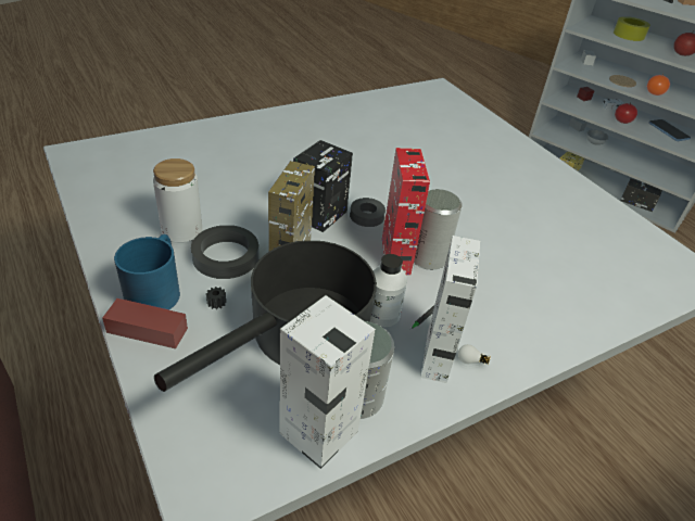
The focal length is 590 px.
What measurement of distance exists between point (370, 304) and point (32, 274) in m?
1.442

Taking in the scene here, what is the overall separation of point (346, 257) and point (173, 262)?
247 mm

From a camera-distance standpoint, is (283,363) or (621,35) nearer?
(283,363)

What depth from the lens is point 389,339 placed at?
0.703m

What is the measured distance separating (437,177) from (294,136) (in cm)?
32.1

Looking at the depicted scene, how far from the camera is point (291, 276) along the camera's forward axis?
886 mm

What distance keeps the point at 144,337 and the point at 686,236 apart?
7.021ft

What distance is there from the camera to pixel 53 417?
1.444 m

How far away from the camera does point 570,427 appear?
154.4 centimetres

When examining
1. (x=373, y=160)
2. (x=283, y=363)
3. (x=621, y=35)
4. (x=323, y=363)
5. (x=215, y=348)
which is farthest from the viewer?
(x=621, y=35)

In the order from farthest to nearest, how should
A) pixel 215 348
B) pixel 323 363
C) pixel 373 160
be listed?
pixel 373 160 > pixel 215 348 > pixel 323 363

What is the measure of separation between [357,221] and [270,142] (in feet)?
1.047

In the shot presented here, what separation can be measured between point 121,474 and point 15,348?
51.6 cm

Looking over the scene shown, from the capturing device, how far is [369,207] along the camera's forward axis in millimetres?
1076

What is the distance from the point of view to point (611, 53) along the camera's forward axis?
91.31 inches

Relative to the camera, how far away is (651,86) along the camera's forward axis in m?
2.094

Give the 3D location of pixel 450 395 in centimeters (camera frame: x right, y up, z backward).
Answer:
(13.7, -18.1, -78.3)

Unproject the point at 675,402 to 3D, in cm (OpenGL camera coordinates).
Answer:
(91.6, -39.5, -163.5)

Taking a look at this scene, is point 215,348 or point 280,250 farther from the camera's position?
point 280,250

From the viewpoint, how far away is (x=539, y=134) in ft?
8.001

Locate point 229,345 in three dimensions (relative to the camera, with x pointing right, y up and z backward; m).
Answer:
(-0.137, -0.099, -0.684)

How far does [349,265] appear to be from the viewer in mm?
861
